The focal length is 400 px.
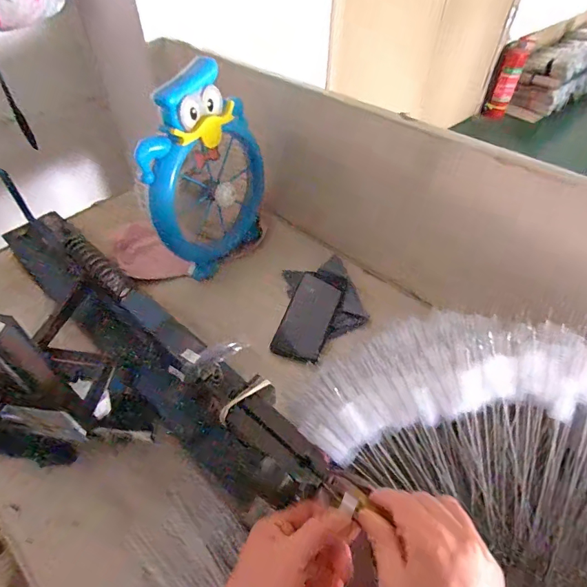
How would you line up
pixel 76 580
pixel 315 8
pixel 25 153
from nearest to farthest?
pixel 76 580 → pixel 25 153 → pixel 315 8

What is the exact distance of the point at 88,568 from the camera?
0.430 m

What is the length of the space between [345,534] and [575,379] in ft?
0.812

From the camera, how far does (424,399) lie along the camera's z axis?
15.55 inches

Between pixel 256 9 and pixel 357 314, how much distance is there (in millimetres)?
1073

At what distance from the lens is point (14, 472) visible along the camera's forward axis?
47.2 cm

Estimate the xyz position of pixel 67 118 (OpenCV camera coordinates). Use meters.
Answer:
(-0.627, -0.486, 1.114)

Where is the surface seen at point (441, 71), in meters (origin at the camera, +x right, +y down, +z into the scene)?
(0.852, -1.271, 2.307)

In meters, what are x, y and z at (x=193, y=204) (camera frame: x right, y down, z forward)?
(-0.162, -0.144, 0.648)

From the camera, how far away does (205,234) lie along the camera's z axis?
0.685 metres

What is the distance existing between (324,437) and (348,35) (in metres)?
1.948

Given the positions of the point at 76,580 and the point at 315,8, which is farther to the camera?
the point at 315,8

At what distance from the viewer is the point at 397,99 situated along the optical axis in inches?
86.10

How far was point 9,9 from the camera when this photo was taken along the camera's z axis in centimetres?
64.9

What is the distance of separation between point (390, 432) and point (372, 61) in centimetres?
205.4

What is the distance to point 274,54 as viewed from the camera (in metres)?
1.355

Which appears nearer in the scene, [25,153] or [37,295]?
[37,295]

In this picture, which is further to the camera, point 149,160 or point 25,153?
point 25,153

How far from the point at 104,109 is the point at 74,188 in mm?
254

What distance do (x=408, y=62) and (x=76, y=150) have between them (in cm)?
170.3

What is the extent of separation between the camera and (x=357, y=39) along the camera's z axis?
186.9 centimetres

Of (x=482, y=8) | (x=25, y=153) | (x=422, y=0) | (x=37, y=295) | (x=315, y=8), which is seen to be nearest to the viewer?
(x=37, y=295)

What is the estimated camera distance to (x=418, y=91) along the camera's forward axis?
87.34 inches
